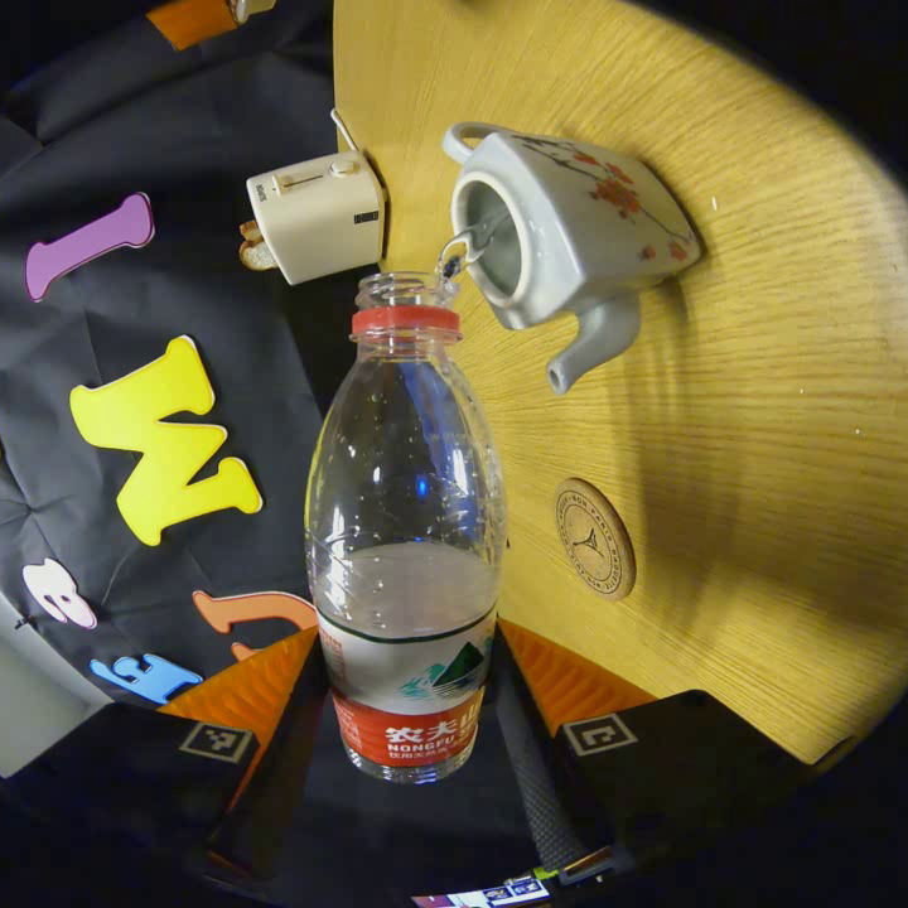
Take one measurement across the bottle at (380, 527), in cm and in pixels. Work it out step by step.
Real size ~ 5.2 cm
Edges: (307, 527), (503, 527)
Apparent size = 503 - 307 = 196 px
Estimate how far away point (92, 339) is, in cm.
50.9
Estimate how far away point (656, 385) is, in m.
0.16
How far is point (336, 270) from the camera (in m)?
0.46
